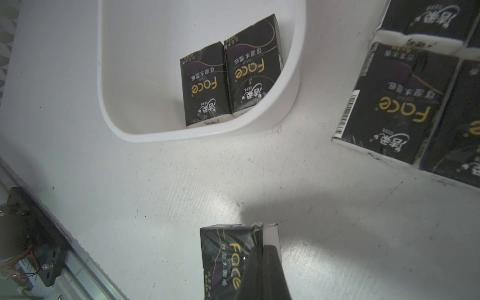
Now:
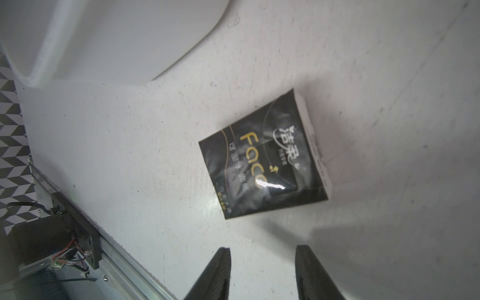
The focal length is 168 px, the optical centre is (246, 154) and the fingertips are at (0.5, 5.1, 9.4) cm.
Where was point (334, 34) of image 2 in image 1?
[339, 166]
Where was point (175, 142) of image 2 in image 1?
[203, 188]
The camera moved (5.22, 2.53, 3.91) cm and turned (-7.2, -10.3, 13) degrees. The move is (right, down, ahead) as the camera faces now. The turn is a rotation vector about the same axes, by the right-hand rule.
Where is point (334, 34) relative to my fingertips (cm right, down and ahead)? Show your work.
Same point in image 1: (339, 166)
Lens distortion: small, but non-square pixels can throw off triangulation
Depth ≈ 7.6 cm
Right of the camera ≈ 3.9 cm
Down from the camera ≈ -5.1 cm
Offset = (right, down, depth) - fingertips = (3.9, -5.1, 7.6) - (0.5, 5.1, 9.4) = (3.4, -10.2, -1.8) cm
Would closing now pinch that exact spot? no
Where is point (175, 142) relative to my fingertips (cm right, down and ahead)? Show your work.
Same point in image 1: (203, 188)
Lens distortion: small
Corrected for the turn = (203, 188) rotated by (7.2, 10.3, -13) degrees = (240, 171)
Shift in x = 240 - 175 = 65 px
Pixels from centre = 240 - 246 = -6 px
Depth = (focal length * move right - pixels from centre * move ahead) / shift = (168 * 5.22 - (-6) * 3.91) / 65 = (876.96 - (-23.46)) / 65 = 900.42 / 65 = 13.9 cm
Right of the camera = (x - centre x) * depth / focal length = (175 - 246) * 13.9 / 168 = -5.9 cm
Down from the camera = (y - centre y) * depth / focal length = (142 - 154) * 13.9 / 168 = -1.0 cm
Offset = (right, down, depth) - fingertips = (-5.9, -1.0, 13.9) - (0.5, 5.1, 9.4) = (-6.4, -6.1, 4.5) cm
Would closing now pinch that exact spot? no
